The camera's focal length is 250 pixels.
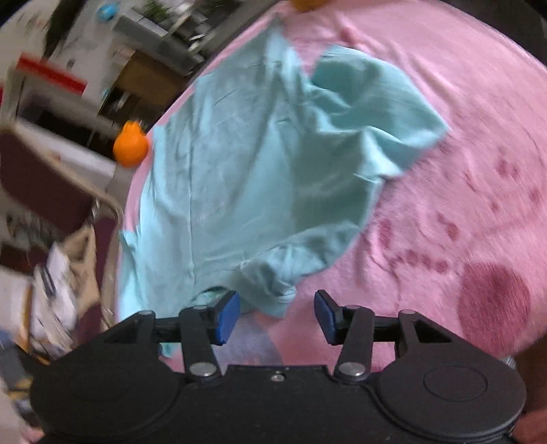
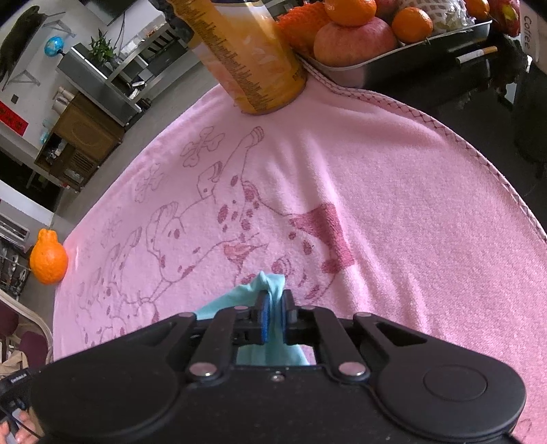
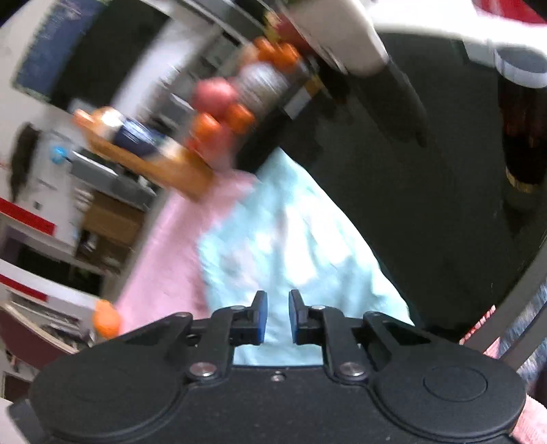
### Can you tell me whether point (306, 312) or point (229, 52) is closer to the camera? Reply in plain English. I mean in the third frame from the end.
Point (306, 312) is the nearer one.

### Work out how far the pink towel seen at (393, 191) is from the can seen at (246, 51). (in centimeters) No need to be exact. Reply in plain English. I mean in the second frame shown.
I get 19cm.

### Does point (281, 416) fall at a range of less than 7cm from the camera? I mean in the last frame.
Yes

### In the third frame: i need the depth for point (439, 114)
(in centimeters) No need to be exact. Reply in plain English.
Its depth is about 19cm.

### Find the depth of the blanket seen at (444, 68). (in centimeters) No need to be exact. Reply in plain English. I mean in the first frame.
The depth is 14cm.

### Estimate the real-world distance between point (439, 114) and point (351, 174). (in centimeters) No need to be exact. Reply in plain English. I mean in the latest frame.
My estimate is 11cm.

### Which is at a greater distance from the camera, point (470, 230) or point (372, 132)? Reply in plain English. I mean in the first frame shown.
Looks like point (372, 132).

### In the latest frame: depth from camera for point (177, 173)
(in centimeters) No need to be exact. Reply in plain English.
Close to 43cm.

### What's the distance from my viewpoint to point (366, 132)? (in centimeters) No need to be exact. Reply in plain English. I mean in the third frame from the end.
15cm or so.

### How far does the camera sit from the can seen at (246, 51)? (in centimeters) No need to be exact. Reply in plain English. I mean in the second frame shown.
Maybe 20cm.

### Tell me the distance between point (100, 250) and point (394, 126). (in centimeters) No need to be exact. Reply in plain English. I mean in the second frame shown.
44cm or so.

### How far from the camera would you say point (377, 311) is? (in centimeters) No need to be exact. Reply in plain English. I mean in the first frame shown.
Roughly 13cm.

